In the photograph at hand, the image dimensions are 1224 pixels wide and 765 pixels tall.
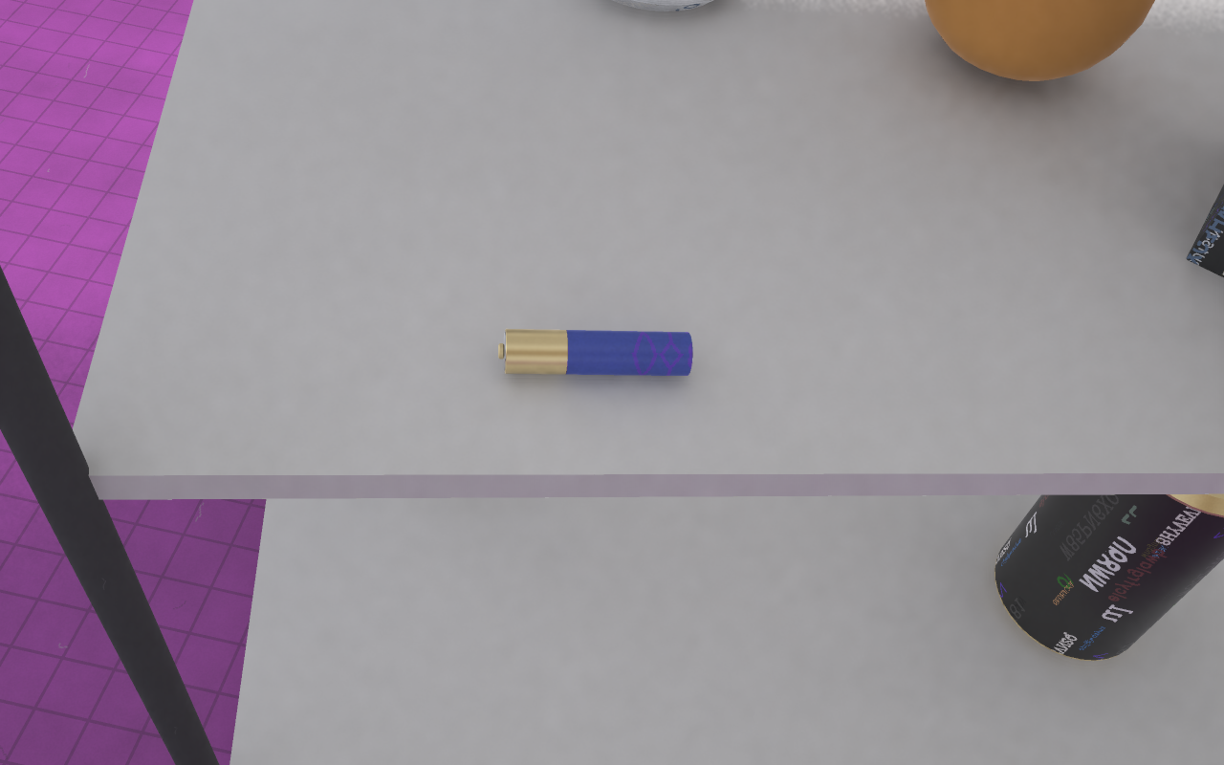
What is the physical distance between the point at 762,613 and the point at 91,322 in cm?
35.1

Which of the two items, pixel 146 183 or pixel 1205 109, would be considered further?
pixel 1205 109

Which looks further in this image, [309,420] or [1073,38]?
[1073,38]

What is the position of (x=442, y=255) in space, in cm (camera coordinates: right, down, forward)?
(-4.3, -3.2, 28.1)

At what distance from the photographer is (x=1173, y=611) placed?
1.620 ft

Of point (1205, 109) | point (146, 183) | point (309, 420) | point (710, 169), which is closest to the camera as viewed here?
point (309, 420)

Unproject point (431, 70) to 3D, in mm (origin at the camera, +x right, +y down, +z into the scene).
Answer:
(-54, -94, 330)

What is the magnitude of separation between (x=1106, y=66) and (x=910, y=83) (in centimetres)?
7.6

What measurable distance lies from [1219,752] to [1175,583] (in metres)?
0.091

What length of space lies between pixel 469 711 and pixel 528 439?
21.7 cm

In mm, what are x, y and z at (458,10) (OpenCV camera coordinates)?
(-49, -119, 352)

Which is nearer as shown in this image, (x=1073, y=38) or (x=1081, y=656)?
(x=1073, y=38)

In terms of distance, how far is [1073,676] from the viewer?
18.40 inches

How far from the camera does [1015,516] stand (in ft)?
1.697

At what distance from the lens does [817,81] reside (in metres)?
0.349

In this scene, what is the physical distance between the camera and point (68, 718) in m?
0.417

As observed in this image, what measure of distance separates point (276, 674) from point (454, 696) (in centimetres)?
7.0

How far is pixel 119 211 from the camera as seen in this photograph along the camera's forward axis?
0.589 metres

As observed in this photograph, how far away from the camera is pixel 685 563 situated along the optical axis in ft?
1.577

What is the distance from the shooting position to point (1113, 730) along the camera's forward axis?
0.454m

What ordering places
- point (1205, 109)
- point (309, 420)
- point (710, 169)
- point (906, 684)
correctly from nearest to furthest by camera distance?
point (309, 420), point (710, 169), point (1205, 109), point (906, 684)

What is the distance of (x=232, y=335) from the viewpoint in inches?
10.12

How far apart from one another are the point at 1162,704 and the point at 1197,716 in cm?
1.5
